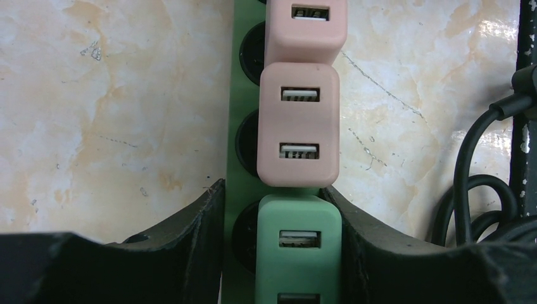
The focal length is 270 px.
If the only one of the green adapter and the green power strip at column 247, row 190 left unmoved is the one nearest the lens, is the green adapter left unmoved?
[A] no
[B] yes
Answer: B
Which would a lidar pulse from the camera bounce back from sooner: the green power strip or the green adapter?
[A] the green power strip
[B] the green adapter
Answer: B
